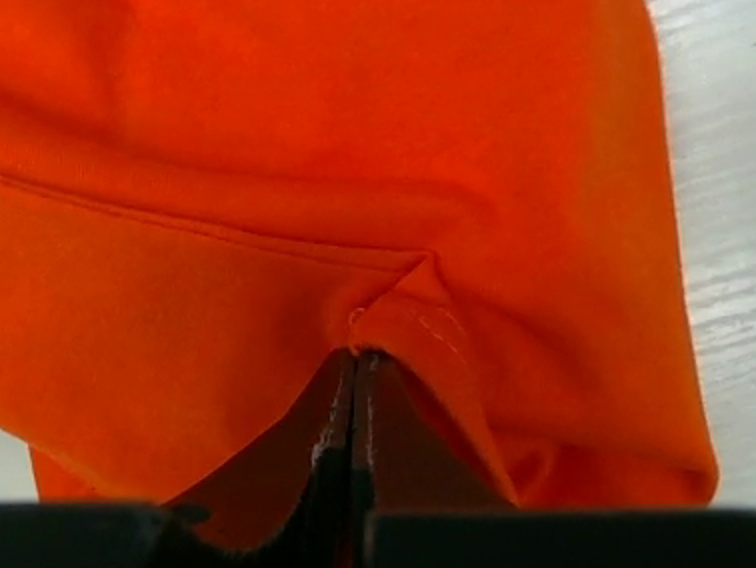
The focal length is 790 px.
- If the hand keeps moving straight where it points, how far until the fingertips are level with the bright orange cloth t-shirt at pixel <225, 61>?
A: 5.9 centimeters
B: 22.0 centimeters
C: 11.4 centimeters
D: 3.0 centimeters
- A
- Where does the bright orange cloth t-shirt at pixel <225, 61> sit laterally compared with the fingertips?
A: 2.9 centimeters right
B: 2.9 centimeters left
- B
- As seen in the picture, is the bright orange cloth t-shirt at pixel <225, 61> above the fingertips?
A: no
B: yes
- B
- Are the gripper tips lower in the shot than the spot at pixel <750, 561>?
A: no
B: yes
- A
